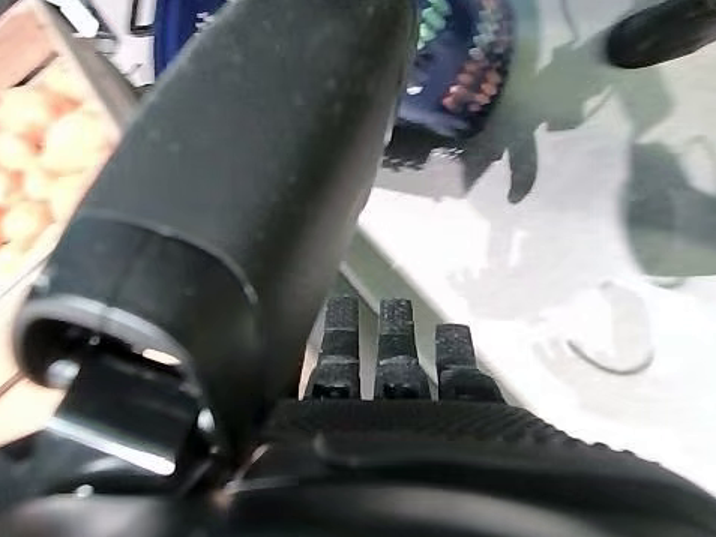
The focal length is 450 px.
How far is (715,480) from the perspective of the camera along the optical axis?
438mm

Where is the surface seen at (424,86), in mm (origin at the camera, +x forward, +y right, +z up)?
(485, 70, 195)

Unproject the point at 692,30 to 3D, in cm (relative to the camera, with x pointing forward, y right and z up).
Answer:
(48.8, 36.2, 25.8)

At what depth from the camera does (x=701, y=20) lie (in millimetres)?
480

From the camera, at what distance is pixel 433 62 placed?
0.47 m

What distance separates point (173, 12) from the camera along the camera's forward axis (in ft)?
1.96

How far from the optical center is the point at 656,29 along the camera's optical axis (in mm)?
507

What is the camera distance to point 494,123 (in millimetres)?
606

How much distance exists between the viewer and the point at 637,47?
522mm

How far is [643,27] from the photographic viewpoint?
1.689 feet

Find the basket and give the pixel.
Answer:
[446, 18]
